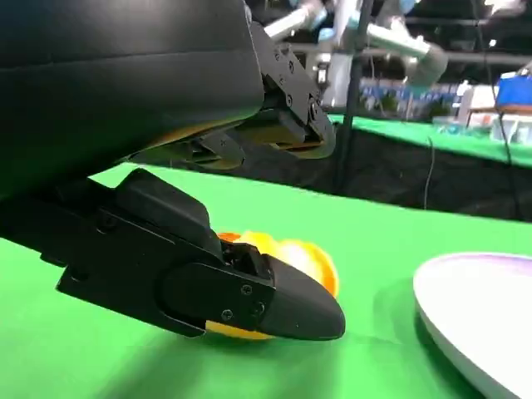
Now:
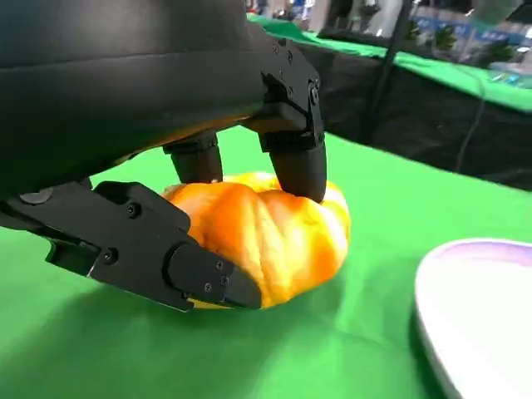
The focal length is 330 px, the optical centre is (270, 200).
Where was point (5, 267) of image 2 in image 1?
[63, 322]
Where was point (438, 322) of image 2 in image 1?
[437, 319]
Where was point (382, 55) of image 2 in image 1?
[341, 121]
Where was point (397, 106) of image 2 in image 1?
[362, 162]
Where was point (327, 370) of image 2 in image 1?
[357, 366]
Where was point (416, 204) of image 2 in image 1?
[397, 237]
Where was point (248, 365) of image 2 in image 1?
[293, 370]
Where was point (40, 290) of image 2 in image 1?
[99, 336]
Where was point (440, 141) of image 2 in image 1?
[404, 188]
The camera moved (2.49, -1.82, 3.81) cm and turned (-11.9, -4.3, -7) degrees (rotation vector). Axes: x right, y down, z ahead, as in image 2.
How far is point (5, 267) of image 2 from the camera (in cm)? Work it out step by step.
Same point in image 1: (63, 322)
Lens distortion: small
Without the rotation = (63, 322) rotated by (11.9, 4.3, 7) degrees = (96, 223)
Disparity in x = 96 − 5 = 91 px
Pixels from centre = 96 − 270 = -174 px
Depth = (focal length × move right − pixels from centre × move ahead) / disparity = (330 × 2.49 − (-174) × 3.81) / 91 = (821.7 − (-662.94)) / 91 = 1484.64 / 91 = 16.3 cm
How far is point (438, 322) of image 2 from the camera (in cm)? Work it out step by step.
Same point in image 1: (437, 319)
Lens distortion: small
Without the rotation = (437, 319) rotated by (11.9, 4.3, 7) degrees = (447, 269)
Disparity in y = 269 − 322 = -53 px
Pixels from centre = 269 − 200 = 69 px
Depth = (focal length × move down − pixels from centre × move ahead) / disparity = (330 × (-1.82) − 69 × 3.81) / (-53) = (-600.6 − 262.89) / (-53) = -863.49 / (-53) = 16.3 cm
